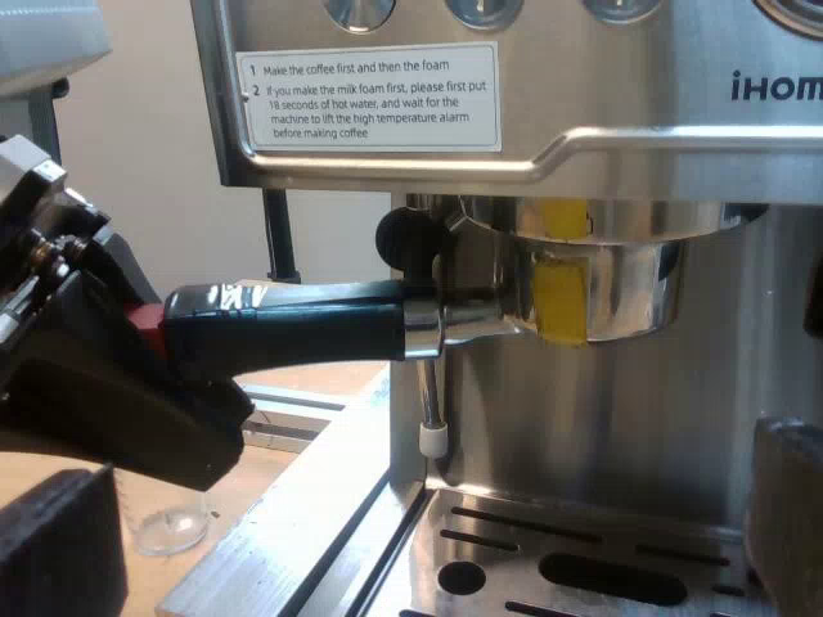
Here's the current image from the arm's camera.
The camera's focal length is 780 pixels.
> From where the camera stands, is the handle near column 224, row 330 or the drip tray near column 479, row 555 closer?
The handle sits closer.
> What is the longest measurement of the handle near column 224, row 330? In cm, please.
Around 7.1 centimeters, longest side.
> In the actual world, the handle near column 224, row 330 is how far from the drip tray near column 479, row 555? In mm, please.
Best guess: 154 millimeters.
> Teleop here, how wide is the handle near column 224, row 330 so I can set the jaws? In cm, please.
About 2.5 centimeters, judging by the image.
